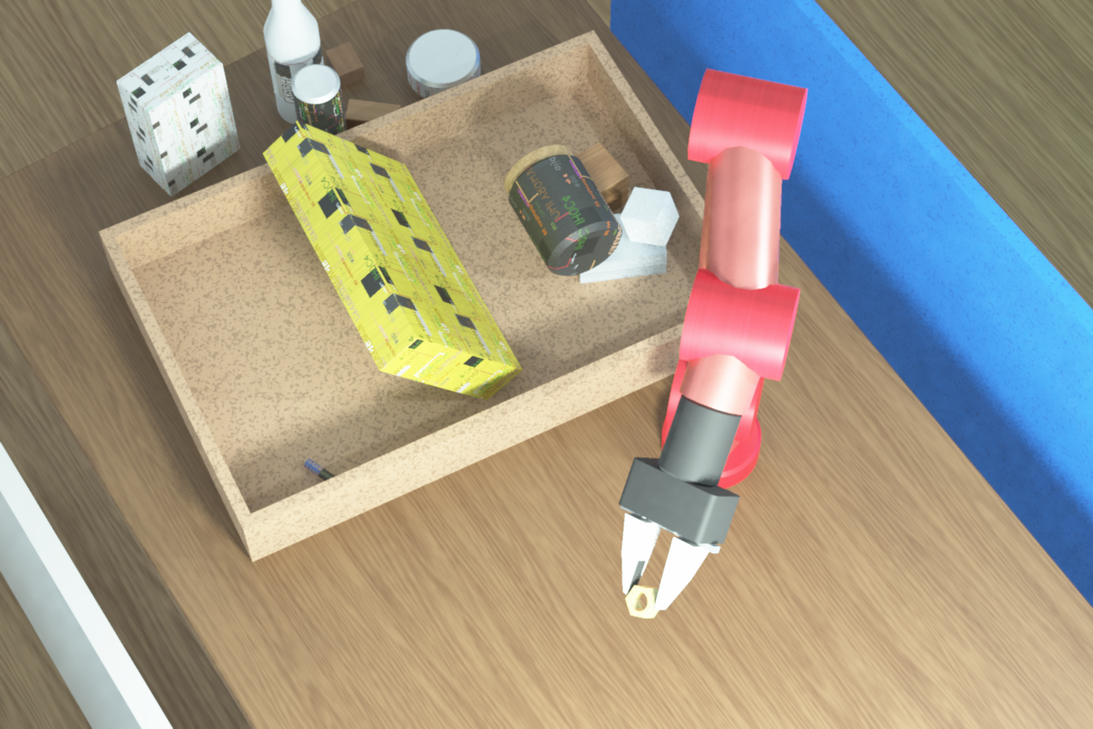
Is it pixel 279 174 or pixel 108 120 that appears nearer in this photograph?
pixel 279 174

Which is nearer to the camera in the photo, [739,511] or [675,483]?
[675,483]

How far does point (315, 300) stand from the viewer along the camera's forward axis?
100.19 inches

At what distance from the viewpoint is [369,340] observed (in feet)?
7.665

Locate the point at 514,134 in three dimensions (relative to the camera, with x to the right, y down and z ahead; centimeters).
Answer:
(-3.7, -26.3, 265.3)

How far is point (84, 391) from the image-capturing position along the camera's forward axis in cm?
249.4

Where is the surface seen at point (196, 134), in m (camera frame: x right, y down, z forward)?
(-0.386, -0.254, 2.569)

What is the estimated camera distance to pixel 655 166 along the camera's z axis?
258.4cm

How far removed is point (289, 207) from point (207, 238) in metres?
0.098

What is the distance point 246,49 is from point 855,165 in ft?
4.174

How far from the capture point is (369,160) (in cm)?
252.1

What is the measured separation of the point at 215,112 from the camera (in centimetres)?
256.5

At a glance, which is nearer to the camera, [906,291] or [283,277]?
[283,277]

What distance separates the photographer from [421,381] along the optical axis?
2378mm

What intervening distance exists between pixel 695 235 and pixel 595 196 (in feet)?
0.473

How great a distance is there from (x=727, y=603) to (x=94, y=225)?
830 millimetres

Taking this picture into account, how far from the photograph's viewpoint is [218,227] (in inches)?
101.57
